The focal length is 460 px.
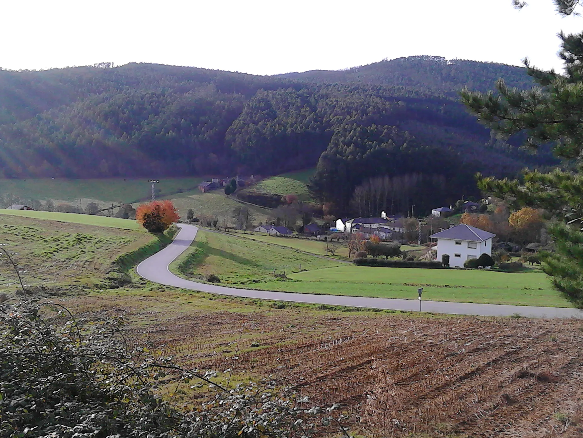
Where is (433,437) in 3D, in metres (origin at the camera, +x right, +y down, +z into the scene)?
(1.85, 2.84, 6.04)

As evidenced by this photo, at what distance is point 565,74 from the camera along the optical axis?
7310 millimetres

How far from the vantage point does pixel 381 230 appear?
71809mm

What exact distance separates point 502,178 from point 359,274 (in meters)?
27.2

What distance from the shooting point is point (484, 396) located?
752cm

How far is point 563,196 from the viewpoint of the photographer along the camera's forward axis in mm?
6448

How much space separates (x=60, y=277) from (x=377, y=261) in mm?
28065

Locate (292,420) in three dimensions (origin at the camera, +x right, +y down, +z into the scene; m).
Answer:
(0.00, 1.68, 3.88)

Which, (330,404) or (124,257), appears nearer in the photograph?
(330,404)

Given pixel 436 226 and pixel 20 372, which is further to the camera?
pixel 436 226

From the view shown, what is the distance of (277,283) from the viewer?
2689 centimetres

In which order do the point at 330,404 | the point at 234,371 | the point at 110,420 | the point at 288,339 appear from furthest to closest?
the point at 288,339, the point at 234,371, the point at 330,404, the point at 110,420

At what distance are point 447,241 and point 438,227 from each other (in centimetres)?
2145

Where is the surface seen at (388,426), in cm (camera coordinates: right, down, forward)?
(129, 276, 619)

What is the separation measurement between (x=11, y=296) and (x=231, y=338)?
598cm

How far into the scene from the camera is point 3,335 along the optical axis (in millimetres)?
4671

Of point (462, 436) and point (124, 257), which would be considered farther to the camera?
point (124, 257)

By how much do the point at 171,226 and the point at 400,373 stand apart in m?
47.7

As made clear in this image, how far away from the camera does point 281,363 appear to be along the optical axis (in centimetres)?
876

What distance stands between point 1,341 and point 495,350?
9574 millimetres

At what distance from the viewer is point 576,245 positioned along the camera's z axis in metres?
5.25

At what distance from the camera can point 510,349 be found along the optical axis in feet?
34.0

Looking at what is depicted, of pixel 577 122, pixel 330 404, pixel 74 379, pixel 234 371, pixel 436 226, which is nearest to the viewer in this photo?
pixel 74 379
